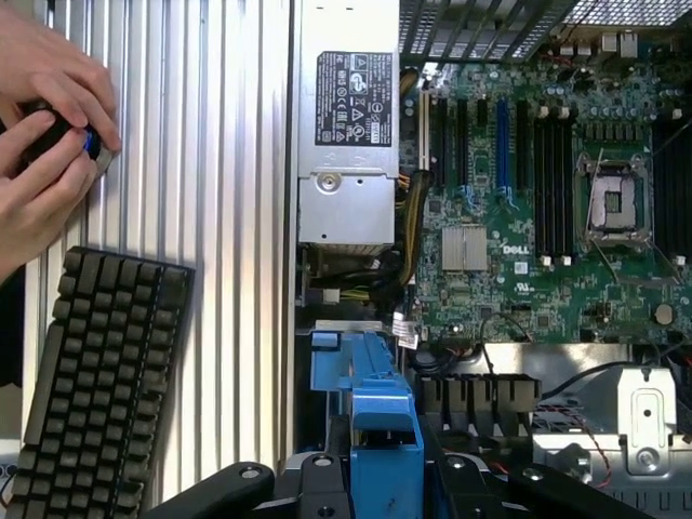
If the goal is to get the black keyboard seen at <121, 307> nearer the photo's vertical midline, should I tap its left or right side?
left
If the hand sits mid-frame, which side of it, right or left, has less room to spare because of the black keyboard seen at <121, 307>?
left
